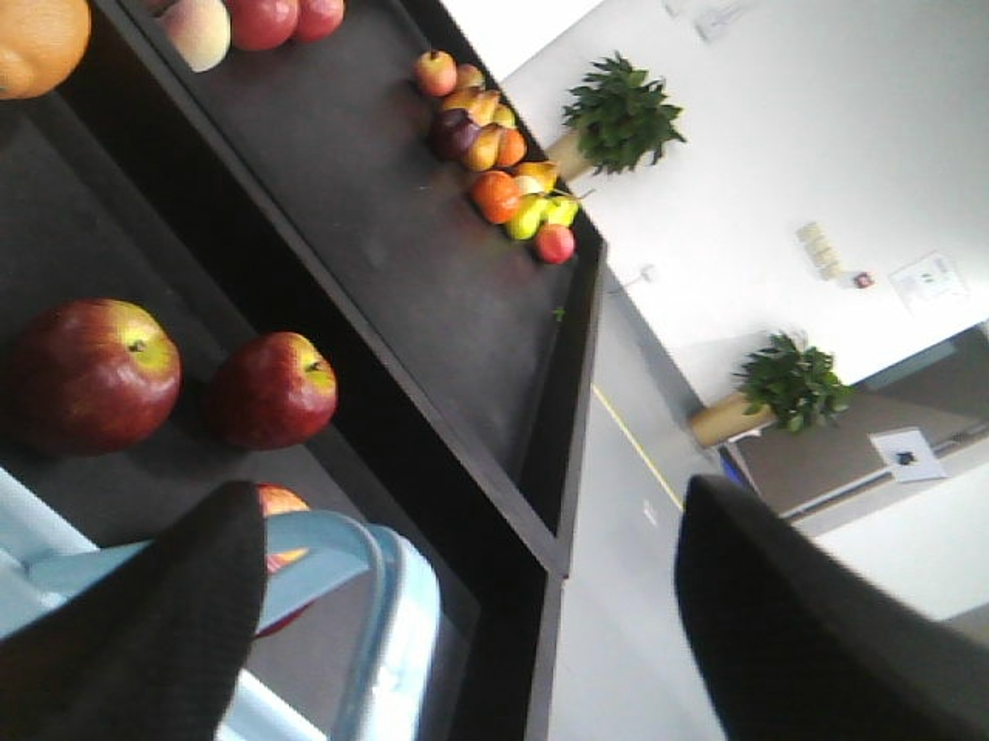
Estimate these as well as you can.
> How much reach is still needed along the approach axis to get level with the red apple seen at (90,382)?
~230mm.
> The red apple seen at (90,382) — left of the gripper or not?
Yep.
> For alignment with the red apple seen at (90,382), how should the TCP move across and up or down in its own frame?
Left 178mm / down 81mm.
